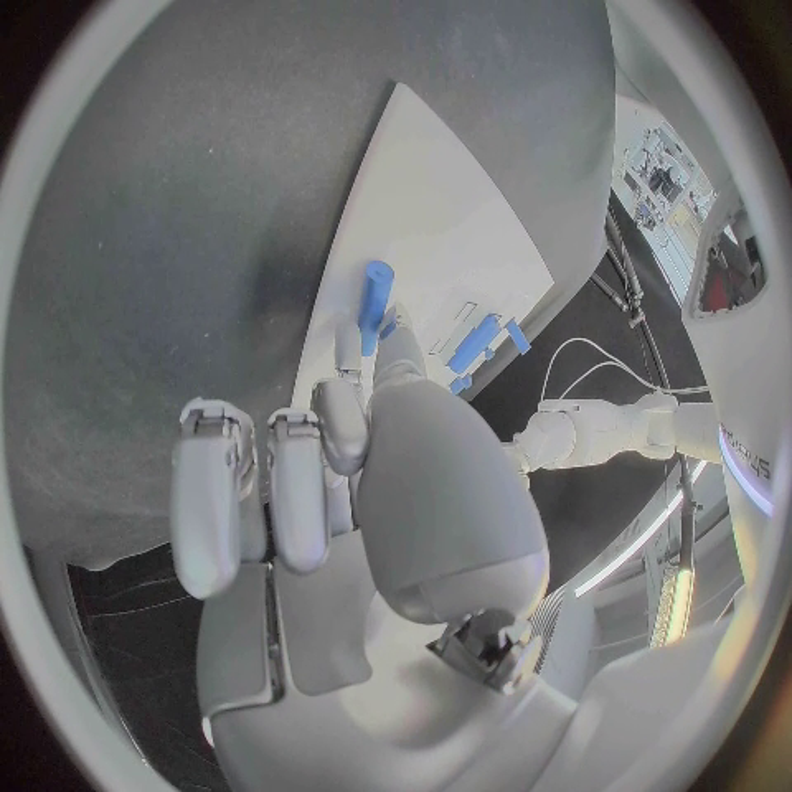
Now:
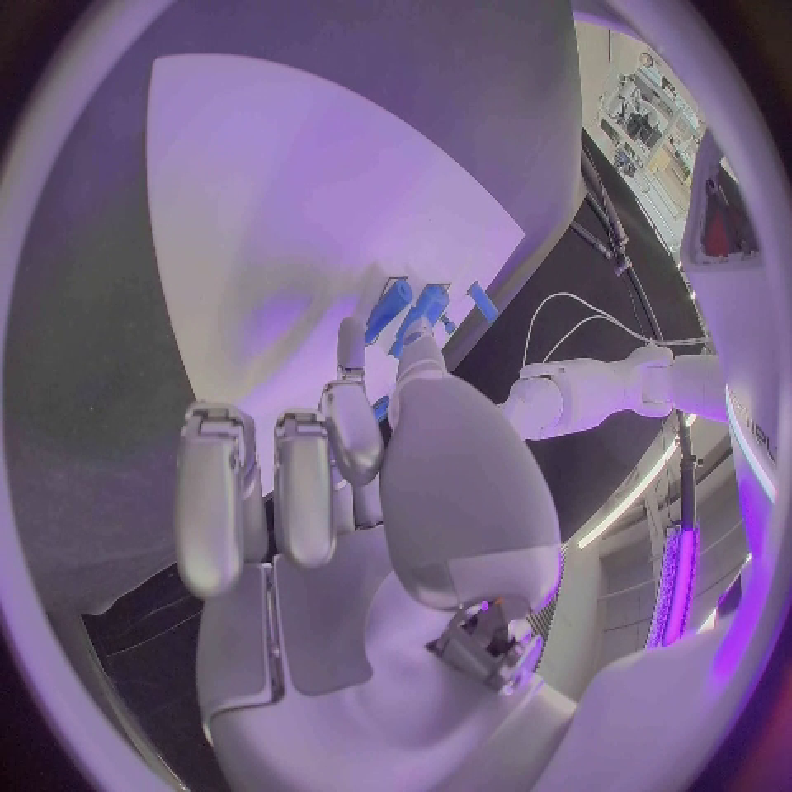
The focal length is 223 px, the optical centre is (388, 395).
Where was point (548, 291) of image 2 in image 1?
[568, 335]
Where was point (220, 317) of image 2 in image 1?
[356, 292]
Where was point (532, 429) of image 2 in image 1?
[546, 459]
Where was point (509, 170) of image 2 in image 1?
[552, 229]
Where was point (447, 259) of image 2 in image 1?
[499, 294]
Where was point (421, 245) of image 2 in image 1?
[487, 279]
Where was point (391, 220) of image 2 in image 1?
[476, 257]
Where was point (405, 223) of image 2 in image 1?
[482, 261]
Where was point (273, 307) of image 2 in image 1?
[389, 299]
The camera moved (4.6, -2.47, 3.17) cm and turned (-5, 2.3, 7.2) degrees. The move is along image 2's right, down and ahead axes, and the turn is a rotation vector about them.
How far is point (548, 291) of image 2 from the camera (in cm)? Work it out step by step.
Match in image 1: (568, 335)
Lens distortion: too large to triangulate
Estimated depth ≈ 56.1 cm
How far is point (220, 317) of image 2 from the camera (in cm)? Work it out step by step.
Match in image 1: (356, 292)
Lens distortion: too large to triangulate
Estimated depth ≈ 8.0 cm
